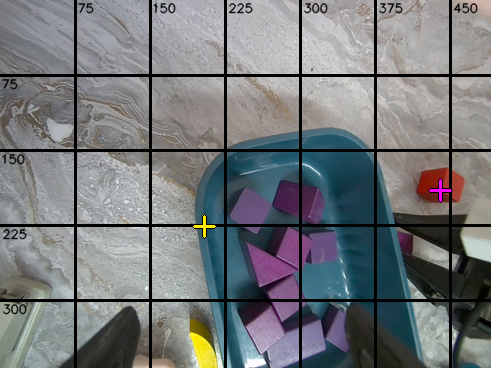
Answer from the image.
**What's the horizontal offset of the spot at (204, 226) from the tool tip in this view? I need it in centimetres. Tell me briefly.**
2.6 cm to the left.

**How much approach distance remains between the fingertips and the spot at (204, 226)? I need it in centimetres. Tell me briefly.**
Roughly 6.9 cm.

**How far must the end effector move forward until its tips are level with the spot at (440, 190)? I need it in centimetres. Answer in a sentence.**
It's 16.5 cm.

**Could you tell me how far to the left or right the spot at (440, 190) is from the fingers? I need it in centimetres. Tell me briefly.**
22.7 cm to the right, more or less.

